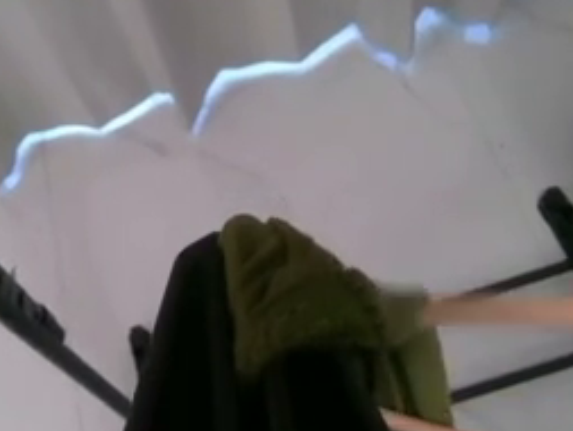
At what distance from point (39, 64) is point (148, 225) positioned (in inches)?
14.05

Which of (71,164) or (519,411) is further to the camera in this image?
(71,164)

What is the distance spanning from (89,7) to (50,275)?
0.487m

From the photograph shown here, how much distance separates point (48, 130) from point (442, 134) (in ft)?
2.517

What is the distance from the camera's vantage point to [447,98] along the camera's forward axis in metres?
1.421

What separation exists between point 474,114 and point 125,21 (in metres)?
0.644

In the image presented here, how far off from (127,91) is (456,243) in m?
0.678

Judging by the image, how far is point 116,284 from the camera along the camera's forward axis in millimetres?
1303

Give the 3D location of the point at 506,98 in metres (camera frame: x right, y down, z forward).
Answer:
(0.386, -0.205, 1.406)

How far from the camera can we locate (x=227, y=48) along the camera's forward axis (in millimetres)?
1425

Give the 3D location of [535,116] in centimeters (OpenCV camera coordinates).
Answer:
(42.9, -16.8, 138.0)

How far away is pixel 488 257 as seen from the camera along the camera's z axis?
1256mm

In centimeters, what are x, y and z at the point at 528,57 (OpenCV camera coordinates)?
(43.4, -28.3, 144.4)

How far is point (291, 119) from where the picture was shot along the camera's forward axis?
143.8cm

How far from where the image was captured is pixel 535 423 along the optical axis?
112.0 centimetres

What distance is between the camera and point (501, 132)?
4.502 ft

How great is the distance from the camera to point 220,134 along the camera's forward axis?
1.439m

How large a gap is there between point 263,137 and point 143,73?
0.855 feet

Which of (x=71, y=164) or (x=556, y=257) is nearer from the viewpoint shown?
(x=556, y=257)

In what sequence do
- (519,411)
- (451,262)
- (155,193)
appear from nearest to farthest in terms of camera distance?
(519,411)
(451,262)
(155,193)

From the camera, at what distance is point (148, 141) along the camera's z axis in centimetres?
145.1

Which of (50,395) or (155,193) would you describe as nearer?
(50,395)

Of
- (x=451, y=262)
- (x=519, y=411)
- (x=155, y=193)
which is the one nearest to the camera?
(x=519, y=411)
